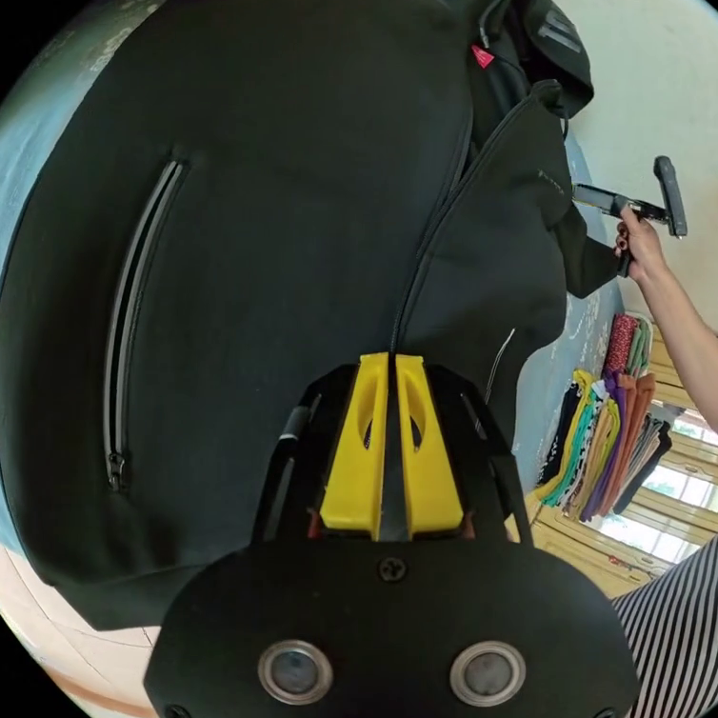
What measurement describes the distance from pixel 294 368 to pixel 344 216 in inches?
3.89

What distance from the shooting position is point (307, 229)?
5.85 inches

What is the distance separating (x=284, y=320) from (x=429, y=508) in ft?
0.41

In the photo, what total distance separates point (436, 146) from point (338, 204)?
111 mm

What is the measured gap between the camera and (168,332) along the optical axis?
12.0 cm

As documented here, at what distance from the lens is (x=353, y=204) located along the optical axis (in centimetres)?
15.9

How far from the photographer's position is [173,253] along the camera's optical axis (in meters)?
0.11

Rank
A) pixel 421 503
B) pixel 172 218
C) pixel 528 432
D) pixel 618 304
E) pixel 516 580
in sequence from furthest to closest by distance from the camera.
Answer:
pixel 618 304 → pixel 528 432 → pixel 172 218 → pixel 421 503 → pixel 516 580

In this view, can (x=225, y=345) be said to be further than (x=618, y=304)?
No

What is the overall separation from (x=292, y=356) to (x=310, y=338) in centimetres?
1.6

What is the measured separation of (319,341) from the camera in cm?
16.7

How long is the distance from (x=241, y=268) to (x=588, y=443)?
746 millimetres

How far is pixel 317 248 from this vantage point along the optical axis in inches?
6.08

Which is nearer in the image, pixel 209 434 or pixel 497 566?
pixel 497 566

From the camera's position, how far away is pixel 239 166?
118 mm

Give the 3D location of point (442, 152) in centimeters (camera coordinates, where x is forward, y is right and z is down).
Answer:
(18.0, 6.4, -17.3)

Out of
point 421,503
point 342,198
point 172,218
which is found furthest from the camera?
point 342,198

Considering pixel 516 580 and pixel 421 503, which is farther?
pixel 421 503

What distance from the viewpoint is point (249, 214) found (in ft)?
0.42

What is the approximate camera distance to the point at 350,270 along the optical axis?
0.554ft

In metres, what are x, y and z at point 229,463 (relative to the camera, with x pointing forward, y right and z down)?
(0.146, -0.079, 0.061)

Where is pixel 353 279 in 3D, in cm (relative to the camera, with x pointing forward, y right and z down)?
(17.1, -0.4, -5.1)

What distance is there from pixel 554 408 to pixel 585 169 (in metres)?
0.57
